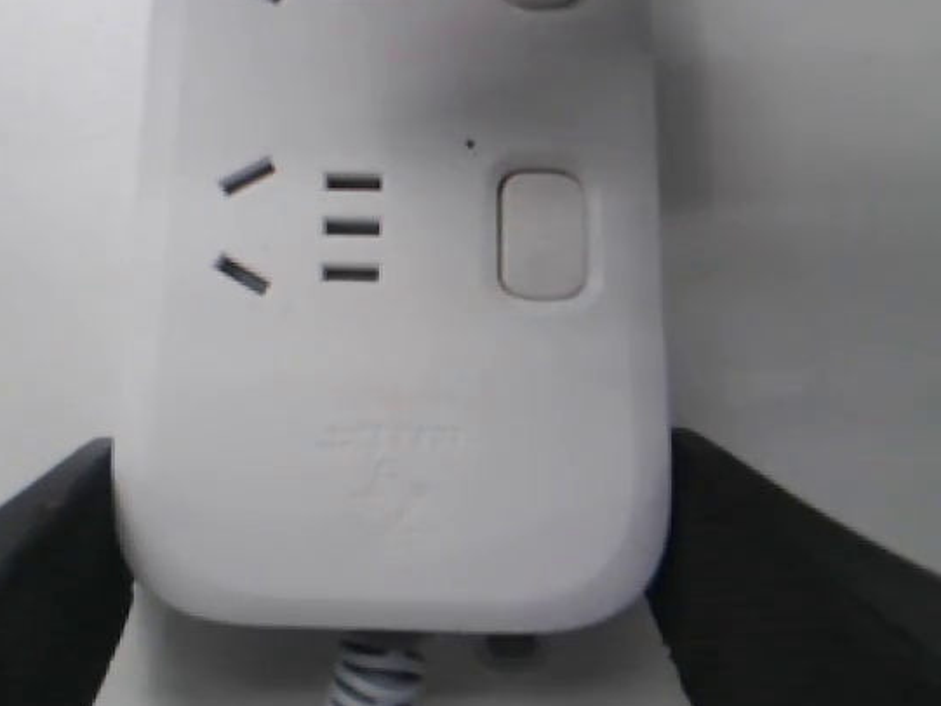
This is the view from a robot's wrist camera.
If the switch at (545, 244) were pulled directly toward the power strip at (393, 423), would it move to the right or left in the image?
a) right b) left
b
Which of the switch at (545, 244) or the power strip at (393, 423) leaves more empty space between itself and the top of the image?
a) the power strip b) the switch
a
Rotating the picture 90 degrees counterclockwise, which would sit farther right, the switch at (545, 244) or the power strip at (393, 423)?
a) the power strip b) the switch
a
